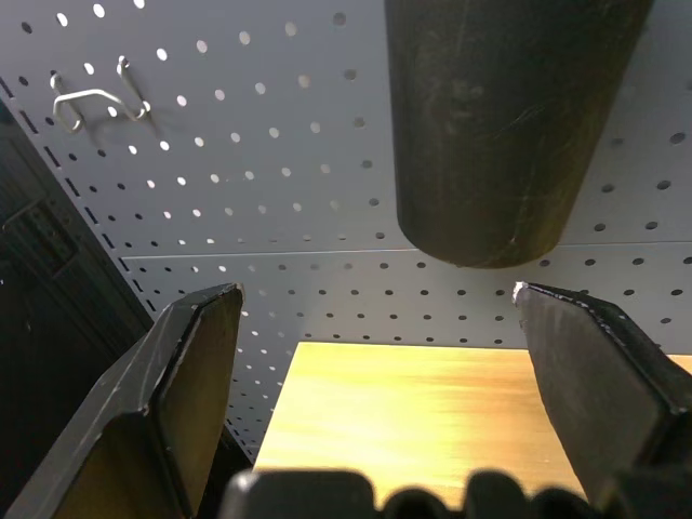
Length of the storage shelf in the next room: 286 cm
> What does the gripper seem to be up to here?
It seems to be holding its jaws open over a wooden surface, though the exact task isn't clear.
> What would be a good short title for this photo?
Gripper facing a perforated panel
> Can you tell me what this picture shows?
A close-up view from a gripper shows its two dark jaws in front of a light wooden surface, with a dark cylindrical object hanging into view from above and a grey perforated panel behind.
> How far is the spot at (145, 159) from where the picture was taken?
~27.1 centimeters
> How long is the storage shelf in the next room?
The storage shelf in the next room is 286 cm long.
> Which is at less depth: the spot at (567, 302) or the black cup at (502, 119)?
The spot at (567, 302)
